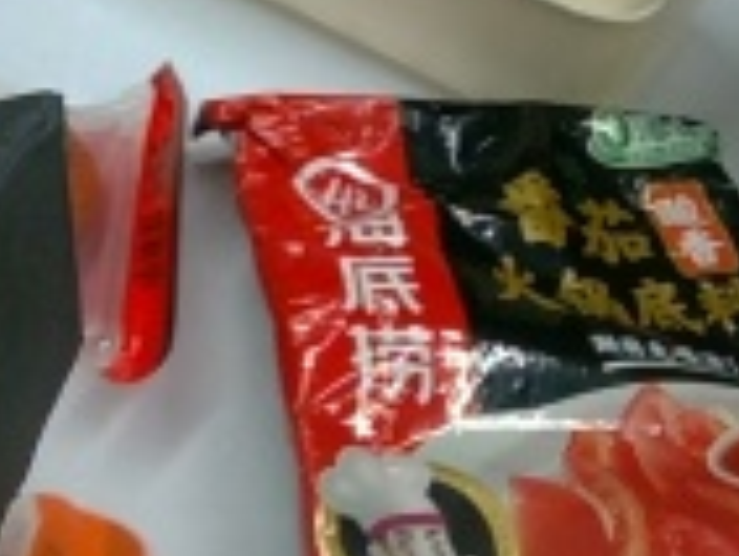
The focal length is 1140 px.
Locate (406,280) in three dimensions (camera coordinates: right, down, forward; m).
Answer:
(0.008, 0.000, 0.255)

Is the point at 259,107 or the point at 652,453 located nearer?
the point at 652,453

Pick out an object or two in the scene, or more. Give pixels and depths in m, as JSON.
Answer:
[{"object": "soup-base packet", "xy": [563, 453], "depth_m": 0.235}]

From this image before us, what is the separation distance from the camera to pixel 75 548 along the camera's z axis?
0.221 m

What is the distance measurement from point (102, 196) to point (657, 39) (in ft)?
0.579

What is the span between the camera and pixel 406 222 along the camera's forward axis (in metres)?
0.269

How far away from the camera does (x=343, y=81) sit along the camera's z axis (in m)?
0.362

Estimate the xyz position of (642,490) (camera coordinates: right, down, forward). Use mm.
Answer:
(54, 42, 231)

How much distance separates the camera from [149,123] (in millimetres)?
305

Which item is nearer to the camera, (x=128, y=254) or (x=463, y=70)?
(x=128, y=254)

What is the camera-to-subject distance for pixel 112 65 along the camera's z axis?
13.53 inches

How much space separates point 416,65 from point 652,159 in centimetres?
8.7

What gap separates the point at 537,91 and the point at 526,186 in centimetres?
6.5

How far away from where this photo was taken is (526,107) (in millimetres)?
317

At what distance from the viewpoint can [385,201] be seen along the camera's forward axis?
27.3 cm

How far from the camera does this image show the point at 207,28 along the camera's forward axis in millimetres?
367

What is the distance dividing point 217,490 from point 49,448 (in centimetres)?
3.7
